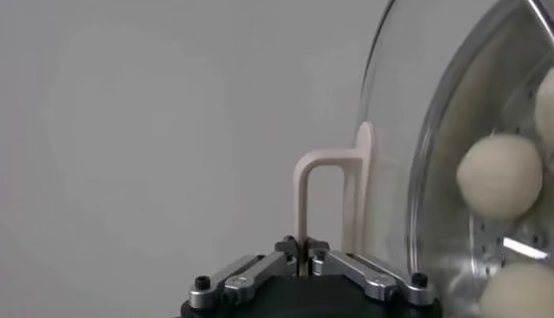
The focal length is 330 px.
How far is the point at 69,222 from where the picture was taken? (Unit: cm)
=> 59.5 cm
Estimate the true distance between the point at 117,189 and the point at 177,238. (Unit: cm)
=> 13.8 cm
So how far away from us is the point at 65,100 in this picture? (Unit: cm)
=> 55.5 cm
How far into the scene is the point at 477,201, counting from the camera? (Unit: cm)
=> 29.2 cm
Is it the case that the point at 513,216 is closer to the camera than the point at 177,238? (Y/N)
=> Y
